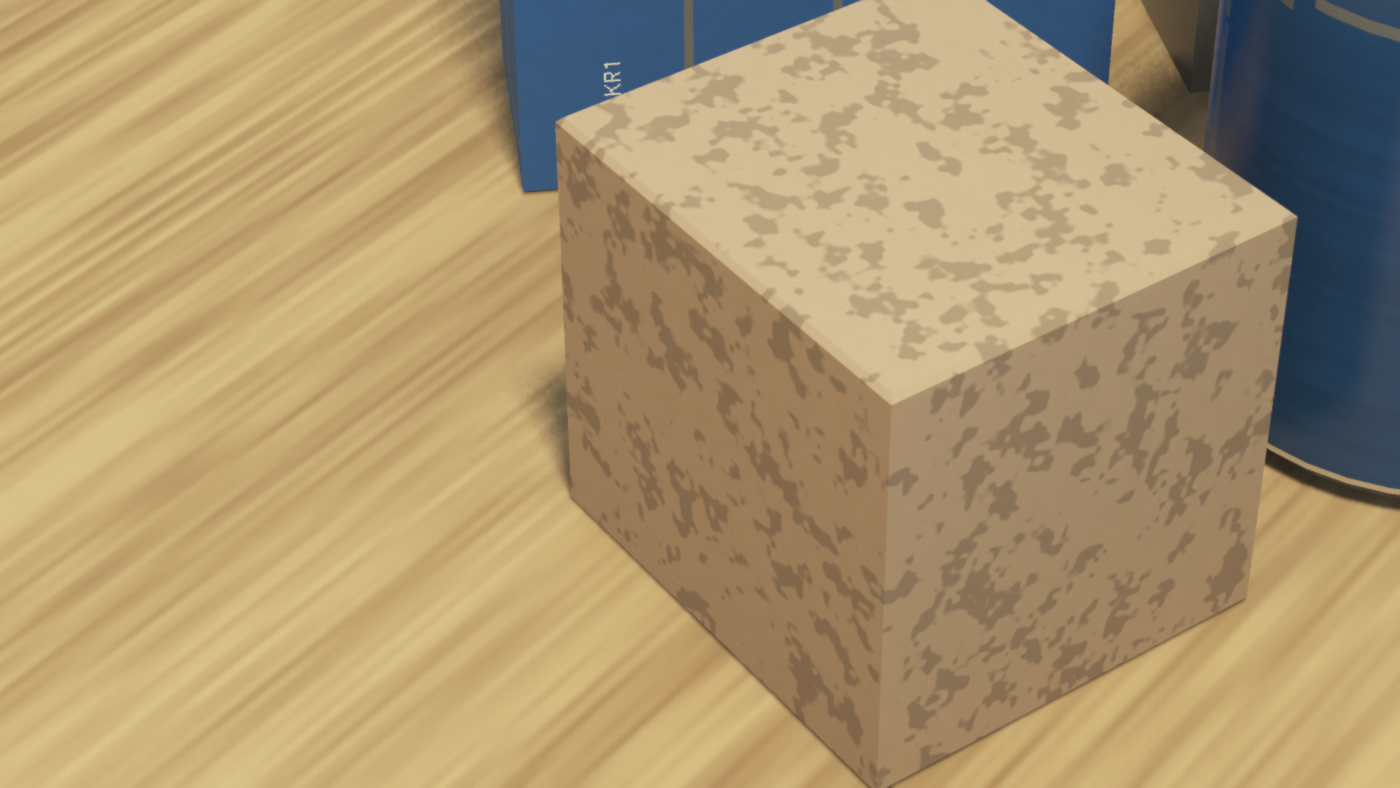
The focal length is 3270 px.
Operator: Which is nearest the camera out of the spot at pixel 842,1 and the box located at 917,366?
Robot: box located at 917,366
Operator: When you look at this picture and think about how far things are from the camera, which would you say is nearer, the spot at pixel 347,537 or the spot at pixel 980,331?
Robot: spot at pixel 980,331
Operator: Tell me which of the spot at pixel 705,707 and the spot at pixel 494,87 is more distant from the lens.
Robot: spot at pixel 494,87
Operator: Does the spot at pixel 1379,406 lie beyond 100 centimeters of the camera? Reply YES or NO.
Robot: NO
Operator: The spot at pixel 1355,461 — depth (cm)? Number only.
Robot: 43.5
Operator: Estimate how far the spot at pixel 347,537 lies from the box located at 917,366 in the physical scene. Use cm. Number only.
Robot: 10.4
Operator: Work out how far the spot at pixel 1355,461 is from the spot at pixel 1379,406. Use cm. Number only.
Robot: 1.0
